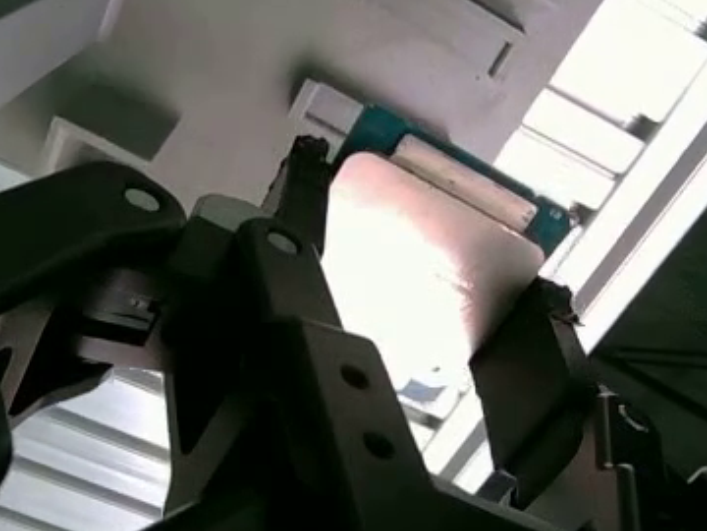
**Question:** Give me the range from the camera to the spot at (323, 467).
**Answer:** 0.073 metres

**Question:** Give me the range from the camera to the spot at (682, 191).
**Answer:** 0.299 metres

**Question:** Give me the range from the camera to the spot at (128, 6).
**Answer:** 0.269 metres

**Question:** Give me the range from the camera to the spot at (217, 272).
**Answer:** 0.106 metres

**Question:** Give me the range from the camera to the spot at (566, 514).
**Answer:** 0.103 metres

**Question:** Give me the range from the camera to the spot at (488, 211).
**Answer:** 0.142 metres

